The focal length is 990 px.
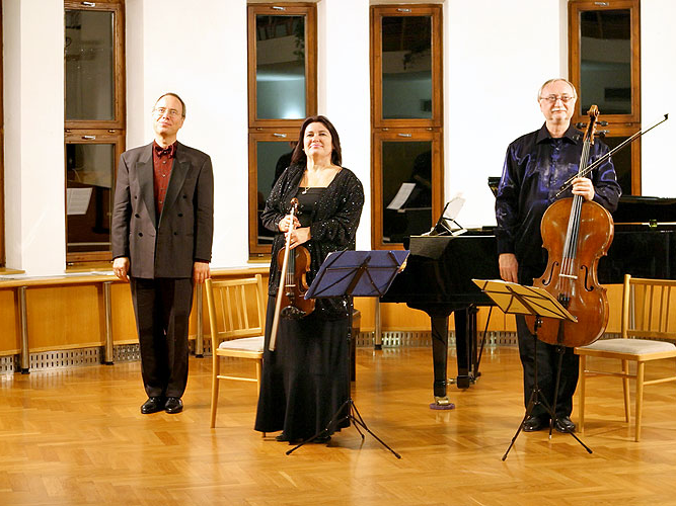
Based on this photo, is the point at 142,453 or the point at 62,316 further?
the point at 62,316

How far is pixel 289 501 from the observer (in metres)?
3.68

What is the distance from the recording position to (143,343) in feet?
17.7

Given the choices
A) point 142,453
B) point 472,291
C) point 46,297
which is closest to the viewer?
point 142,453

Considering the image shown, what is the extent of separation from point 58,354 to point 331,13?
339 centimetres

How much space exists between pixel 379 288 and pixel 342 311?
26 cm

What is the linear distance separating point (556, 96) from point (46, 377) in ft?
13.1

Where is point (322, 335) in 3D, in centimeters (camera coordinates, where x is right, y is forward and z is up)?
(-7, 452, -38)

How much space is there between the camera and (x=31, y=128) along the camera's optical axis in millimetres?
7086

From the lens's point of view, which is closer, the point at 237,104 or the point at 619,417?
the point at 619,417

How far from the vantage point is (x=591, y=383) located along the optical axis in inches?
246

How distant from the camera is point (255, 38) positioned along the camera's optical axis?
26.5ft

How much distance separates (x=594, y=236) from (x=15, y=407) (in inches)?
134

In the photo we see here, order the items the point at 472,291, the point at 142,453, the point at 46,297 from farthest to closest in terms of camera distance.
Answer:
the point at 46,297
the point at 472,291
the point at 142,453

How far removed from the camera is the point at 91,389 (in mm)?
6262

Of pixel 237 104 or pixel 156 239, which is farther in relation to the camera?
pixel 237 104

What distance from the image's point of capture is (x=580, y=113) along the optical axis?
26.7 ft

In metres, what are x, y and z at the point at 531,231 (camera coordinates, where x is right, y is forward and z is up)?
(0.93, 4.77, 0.11)

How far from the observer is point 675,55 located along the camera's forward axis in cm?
789

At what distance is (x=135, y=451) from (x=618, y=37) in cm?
560

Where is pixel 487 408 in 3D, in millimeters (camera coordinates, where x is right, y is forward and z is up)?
(834, 5488, -865)

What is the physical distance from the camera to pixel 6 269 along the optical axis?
7160 mm

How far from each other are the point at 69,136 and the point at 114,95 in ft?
1.57
